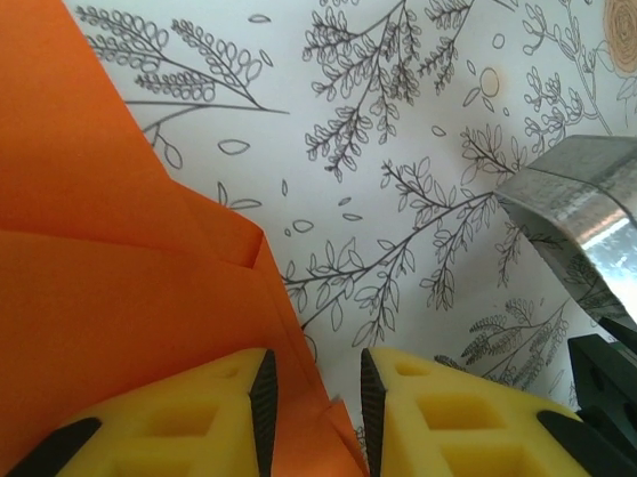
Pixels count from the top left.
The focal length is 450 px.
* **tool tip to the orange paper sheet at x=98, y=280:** 47 mm
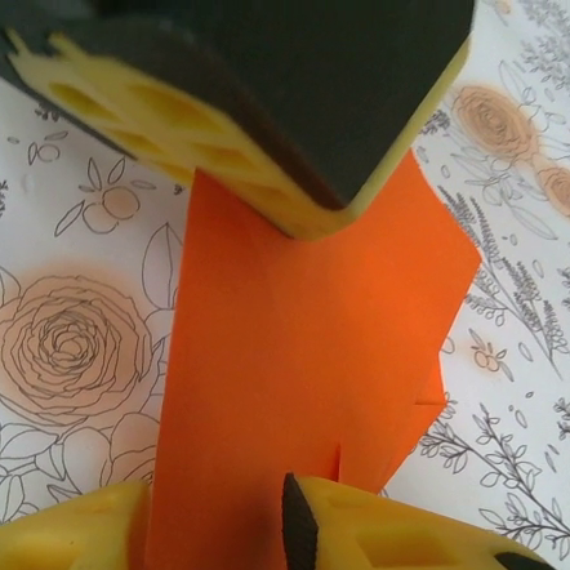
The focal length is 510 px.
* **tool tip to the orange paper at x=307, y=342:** 37 mm
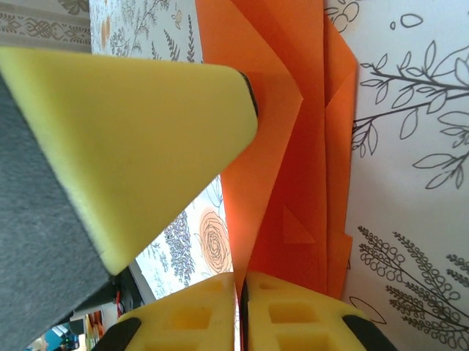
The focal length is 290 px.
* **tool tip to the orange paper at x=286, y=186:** 35 mm
